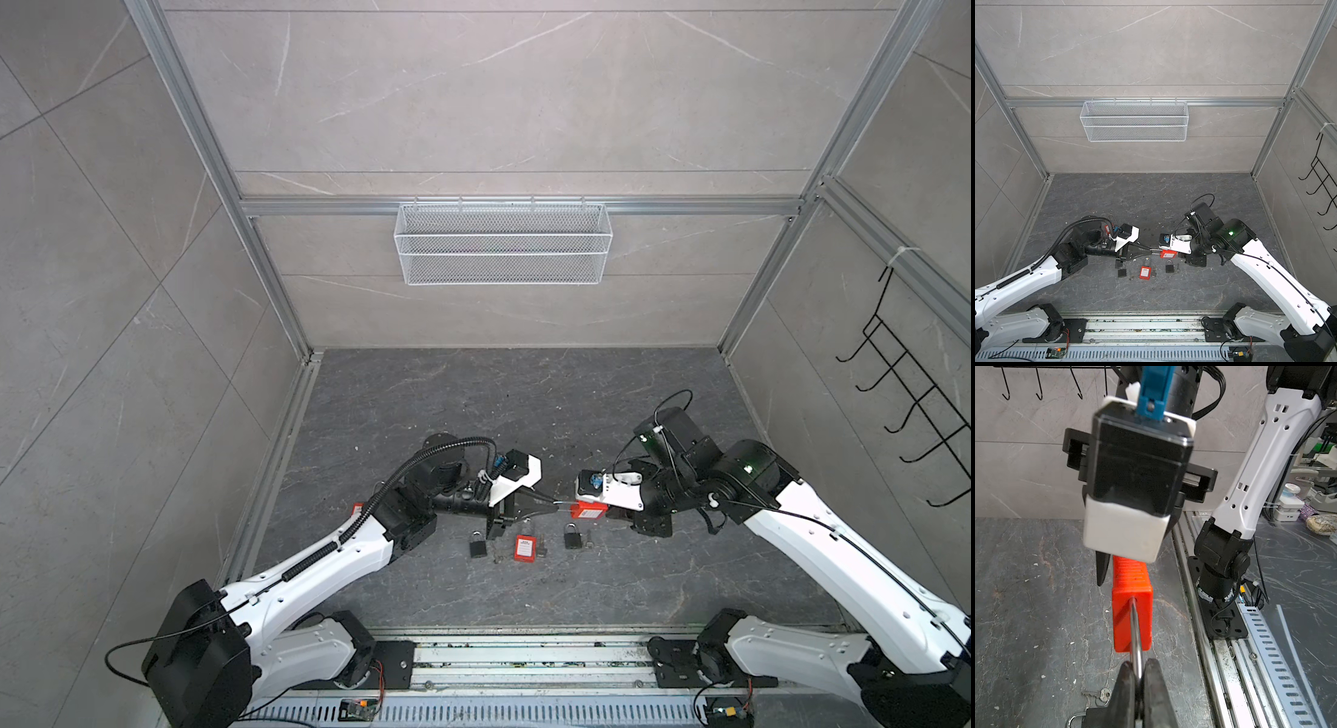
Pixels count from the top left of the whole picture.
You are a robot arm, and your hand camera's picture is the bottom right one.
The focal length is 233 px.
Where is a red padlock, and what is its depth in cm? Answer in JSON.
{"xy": [1122, 622], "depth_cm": 12.1}
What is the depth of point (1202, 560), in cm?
39.8
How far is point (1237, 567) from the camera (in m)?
0.378
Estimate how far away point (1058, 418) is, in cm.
58.9
